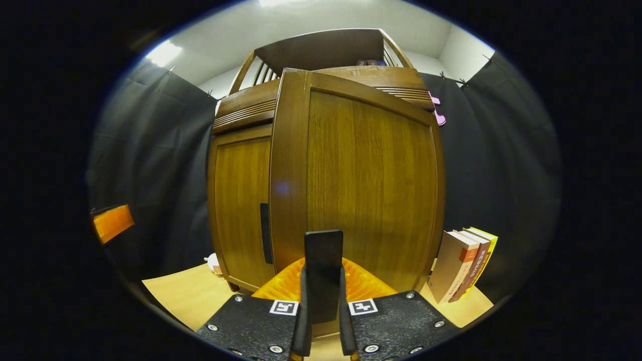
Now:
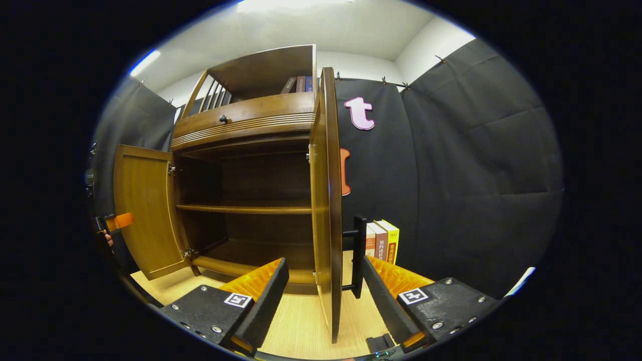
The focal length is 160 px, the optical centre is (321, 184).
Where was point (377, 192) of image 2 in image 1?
[454, 196]
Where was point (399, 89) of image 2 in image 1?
[458, 85]
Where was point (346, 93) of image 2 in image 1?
hidden
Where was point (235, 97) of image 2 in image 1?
hidden
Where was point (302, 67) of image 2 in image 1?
[371, 51]
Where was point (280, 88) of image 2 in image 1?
hidden
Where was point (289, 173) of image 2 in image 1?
hidden
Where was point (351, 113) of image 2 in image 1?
hidden
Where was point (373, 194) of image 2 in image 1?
[450, 198]
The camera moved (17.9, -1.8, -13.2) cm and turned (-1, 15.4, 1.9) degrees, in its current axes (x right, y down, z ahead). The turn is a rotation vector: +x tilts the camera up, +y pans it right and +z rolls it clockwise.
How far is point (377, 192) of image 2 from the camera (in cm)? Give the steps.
Same point in image 1: (454, 196)
Lens distortion: too large to triangulate
Depth by eye ≈ 95.5 cm
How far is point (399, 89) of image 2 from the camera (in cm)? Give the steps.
Same point in image 1: (458, 85)
Lens distortion: too large to triangulate
Depth by eye ≈ 98.8 cm
